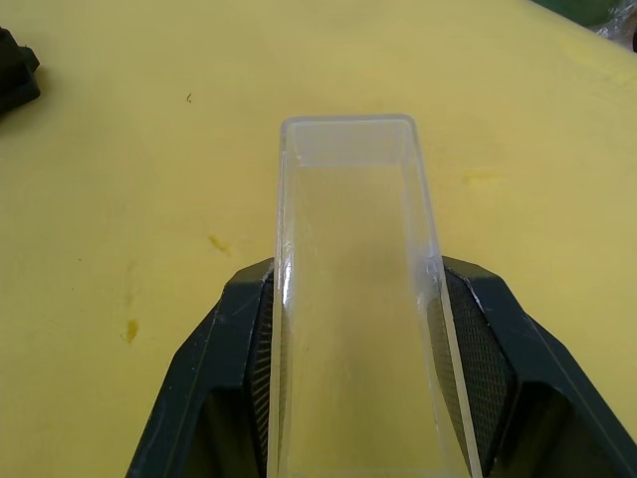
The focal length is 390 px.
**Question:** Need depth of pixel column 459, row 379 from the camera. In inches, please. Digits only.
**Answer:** 2.9

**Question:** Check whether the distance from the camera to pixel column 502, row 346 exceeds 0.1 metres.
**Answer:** no

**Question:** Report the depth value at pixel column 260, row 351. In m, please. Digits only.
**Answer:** 0.066

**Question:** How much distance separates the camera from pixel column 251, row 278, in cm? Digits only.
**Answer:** 7.8

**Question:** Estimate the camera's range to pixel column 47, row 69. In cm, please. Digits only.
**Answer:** 19.0

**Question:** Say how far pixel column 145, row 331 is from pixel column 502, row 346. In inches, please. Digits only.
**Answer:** 4.2

